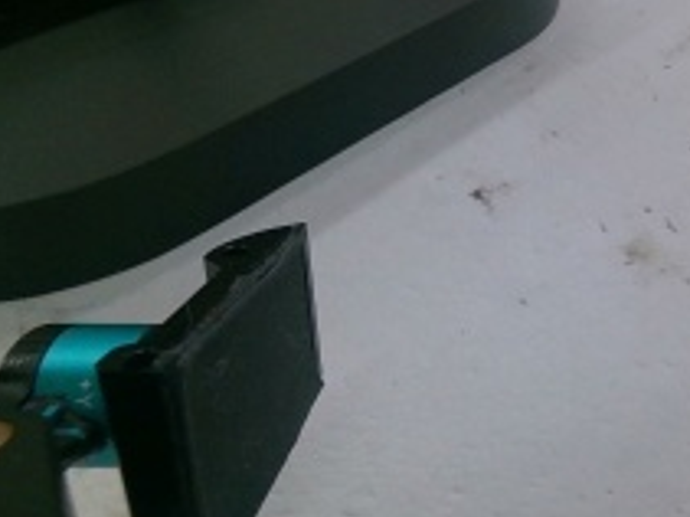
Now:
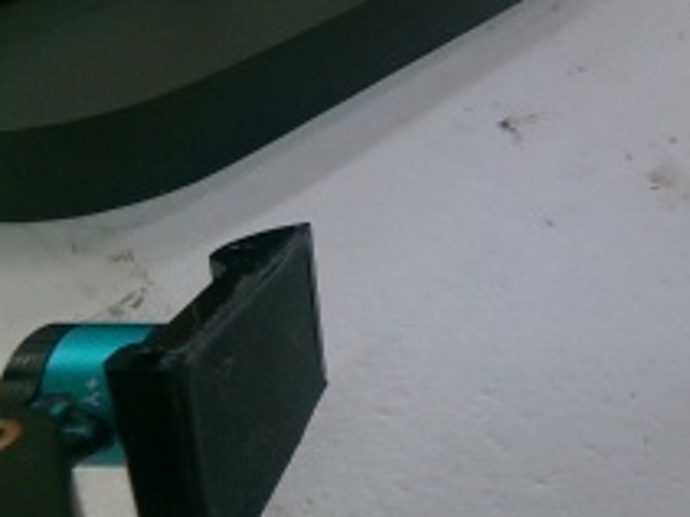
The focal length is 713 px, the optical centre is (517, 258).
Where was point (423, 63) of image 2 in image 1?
[394, 128]
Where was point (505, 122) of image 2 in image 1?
[477, 192]
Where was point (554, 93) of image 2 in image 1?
[527, 160]
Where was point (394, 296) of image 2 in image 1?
[360, 383]
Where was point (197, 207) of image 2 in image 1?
[156, 286]
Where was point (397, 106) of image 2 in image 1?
[367, 174]
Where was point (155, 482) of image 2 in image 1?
on the gripper
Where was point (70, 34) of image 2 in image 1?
[29, 97]
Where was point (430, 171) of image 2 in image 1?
[400, 245]
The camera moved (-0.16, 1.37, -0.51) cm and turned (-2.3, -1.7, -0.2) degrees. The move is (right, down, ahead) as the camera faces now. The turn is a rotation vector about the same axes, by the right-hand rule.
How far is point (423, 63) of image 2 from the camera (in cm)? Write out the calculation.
Match in image 1: (394, 128)
Lens distortion: small
Corrected for the turn = (394, 128) rotated by (2.3, 1.7, 0.2) degrees = (415, 98)
Disparity in y = 98 - 63 = 35 px
Pixels from centre = 98 - 258 = -160 px
Depth = (focal length * move down - pixels from centre * move ahead) / disparity = (713 * 1.37 - (-160) * (-0.51)) / 35 = (976.81 - 81.6) / 35 = 895.21 / 35 = 25.6 cm
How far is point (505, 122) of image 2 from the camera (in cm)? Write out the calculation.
Match in image 1: (477, 192)
Lens distortion: small
Corrected for the turn = (477, 192) rotated by (2.3, 1.7, 0.2) degrees = (498, 163)
Disparity in y = 163 - 122 = 41 px
Pixels from centre = 163 - 258 = -95 px
Depth = (focal length * move down - pixels from centre * move ahead) / disparity = (713 * 1.37 - (-95) * (-0.51)) / 41 = (976.81 - 48.45) / 41 = 928.36 / 41 = 22.6 cm
